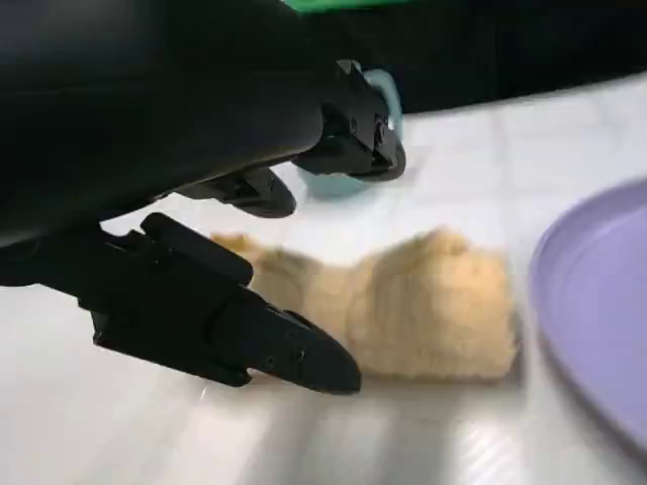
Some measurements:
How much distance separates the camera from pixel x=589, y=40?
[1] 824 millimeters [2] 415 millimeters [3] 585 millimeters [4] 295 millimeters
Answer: 3
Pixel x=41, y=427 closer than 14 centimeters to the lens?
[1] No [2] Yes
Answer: 1
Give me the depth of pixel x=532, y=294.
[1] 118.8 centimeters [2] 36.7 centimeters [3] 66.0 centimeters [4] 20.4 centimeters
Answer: 4
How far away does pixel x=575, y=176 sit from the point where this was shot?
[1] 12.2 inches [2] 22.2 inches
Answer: 1
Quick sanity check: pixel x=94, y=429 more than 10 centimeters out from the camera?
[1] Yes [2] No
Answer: 1
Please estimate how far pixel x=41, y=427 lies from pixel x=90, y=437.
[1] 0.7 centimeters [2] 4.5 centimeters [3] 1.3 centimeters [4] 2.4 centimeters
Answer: 2
